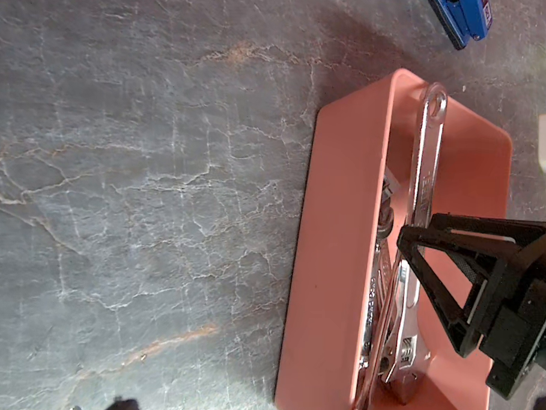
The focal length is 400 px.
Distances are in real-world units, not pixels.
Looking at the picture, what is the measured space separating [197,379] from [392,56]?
11.45 inches

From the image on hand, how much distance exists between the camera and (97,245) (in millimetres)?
237

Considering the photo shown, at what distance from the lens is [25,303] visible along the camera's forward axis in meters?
0.222

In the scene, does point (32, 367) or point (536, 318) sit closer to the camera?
point (536, 318)

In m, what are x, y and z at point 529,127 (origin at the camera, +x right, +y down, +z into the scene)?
(0.353, -0.099, 0.502)

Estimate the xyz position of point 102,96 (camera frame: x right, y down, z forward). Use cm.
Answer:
(-9.0, -5.6, 23.5)

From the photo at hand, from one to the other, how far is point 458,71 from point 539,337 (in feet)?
1.013

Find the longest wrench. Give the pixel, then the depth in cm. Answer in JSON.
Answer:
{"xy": [426, 167], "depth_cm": 26.5}

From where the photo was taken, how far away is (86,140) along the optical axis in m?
0.232

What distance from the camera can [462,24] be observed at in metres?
0.387

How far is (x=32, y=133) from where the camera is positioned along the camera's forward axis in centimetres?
22.0

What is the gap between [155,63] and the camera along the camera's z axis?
0.248 m

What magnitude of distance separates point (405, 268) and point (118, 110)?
0.213 meters

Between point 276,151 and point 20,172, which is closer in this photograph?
point 20,172

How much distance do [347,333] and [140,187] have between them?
0.143m

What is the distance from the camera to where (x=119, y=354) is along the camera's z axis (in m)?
0.245

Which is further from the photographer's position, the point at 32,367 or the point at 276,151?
the point at 276,151

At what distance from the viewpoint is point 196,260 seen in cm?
26.6
